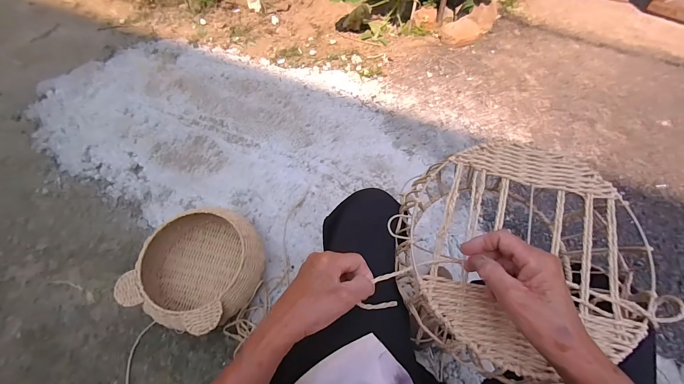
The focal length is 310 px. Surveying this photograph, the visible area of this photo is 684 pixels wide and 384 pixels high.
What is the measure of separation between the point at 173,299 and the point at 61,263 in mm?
343

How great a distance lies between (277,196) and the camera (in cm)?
101.0

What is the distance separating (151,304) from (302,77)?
3.528 feet

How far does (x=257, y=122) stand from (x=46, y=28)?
4.040ft

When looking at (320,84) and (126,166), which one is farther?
(320,84)

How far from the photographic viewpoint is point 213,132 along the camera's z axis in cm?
116.0

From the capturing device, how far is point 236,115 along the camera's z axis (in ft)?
3.998

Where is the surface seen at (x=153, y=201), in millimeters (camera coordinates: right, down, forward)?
(-602, 29, 985)

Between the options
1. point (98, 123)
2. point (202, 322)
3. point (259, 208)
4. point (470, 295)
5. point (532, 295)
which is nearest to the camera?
point (532, 295)

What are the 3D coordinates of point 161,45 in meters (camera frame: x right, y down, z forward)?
(-0.854, -0.694, 1.466)

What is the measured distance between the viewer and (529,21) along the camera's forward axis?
188.4 cm

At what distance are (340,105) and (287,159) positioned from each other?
1.219 ft

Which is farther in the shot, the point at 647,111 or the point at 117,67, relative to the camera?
the point at 647,111

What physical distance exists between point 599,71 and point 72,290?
2.419 meters

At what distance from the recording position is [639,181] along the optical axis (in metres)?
1.240

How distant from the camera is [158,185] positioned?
1.021m

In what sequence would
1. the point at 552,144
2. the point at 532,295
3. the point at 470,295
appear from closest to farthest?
1. the point at 532,295
2. the point at 470,295
3. the point at 552,144

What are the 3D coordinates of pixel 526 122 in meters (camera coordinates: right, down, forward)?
(0.812, -0.305, 1.363)

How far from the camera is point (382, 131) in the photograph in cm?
122.7

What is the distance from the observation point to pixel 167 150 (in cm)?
110.2

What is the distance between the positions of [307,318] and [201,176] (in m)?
0.892

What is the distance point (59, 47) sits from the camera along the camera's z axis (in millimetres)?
1396

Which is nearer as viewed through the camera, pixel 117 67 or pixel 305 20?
pixel 117 67
